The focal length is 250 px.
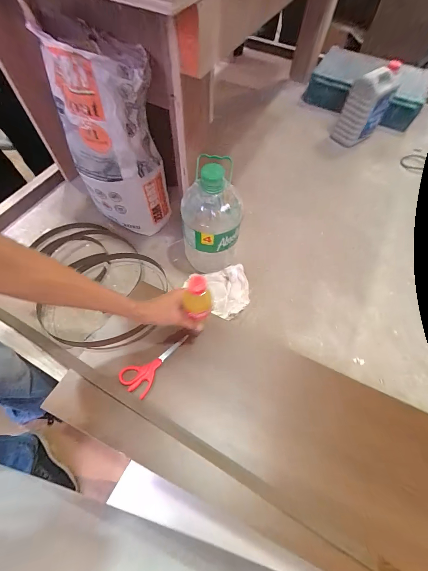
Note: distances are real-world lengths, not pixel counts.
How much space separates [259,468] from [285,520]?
82 millimetres

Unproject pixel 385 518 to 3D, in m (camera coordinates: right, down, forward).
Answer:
(0.298, 0.404, 0.441)

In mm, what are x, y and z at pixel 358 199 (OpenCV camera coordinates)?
(529, -316, 932)

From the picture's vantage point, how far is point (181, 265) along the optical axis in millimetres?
765

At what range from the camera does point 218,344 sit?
58.9cm

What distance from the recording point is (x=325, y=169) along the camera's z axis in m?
1.028

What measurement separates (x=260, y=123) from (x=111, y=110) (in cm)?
80.1

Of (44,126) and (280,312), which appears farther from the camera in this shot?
(44,126)

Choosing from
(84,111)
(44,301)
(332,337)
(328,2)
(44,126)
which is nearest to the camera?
(44,301)

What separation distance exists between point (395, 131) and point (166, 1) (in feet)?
3.900

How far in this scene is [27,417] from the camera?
75.3cm

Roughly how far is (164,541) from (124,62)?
3.073ft

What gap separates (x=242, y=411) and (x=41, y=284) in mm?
423

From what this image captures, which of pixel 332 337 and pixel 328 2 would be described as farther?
pixel 328 2

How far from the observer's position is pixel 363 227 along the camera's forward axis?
2.824 ft

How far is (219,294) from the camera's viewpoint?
2.306ft

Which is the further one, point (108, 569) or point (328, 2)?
point (328, 2)

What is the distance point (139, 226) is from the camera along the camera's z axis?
0.774 meters

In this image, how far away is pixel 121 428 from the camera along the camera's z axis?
1.566 ft

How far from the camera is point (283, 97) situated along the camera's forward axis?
126.3 centimetres

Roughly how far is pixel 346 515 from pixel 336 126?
1245 millimetres

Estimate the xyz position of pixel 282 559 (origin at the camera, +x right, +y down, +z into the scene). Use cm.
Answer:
(18.7, 74.8, 69.4)

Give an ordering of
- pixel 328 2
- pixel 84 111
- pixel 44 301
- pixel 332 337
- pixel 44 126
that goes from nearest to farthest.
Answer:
pixel 44 301, pixel 84 111, pixel 332 337, pixel 44 126, pixel 328 2
